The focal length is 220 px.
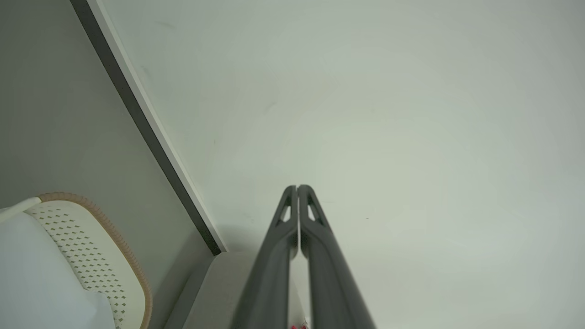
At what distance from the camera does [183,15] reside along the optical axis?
1.481ft

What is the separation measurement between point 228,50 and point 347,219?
580mm

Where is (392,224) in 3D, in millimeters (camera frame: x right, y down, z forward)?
(326, 163, 724)

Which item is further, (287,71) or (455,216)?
(455,216)

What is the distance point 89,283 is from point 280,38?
609 mm

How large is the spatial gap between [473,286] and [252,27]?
3.896 ft

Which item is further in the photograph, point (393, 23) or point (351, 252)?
point (351, 252)

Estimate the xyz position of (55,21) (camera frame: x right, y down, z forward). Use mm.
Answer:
(-477, -308, 412)

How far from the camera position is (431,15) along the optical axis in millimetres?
421

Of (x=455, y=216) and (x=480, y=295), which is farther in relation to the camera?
(x=480, y=295)

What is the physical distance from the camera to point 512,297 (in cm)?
88.1

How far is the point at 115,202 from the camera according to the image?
1.692 feet

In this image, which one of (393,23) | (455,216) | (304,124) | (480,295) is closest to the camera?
(393,23)

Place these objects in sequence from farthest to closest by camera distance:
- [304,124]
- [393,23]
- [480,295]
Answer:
[480,295], [304,124], [393,23]

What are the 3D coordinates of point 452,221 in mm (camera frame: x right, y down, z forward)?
(507, 151, 697)

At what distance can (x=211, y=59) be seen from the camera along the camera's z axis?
0.495 meters

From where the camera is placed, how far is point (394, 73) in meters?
0.484

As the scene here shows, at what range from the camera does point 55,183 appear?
1.315 feet

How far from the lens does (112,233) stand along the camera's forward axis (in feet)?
1.149

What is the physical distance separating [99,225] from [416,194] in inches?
29.05

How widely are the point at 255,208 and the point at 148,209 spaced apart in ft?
0.991

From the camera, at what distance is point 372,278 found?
0.893 m

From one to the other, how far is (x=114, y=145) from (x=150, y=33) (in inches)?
10.73
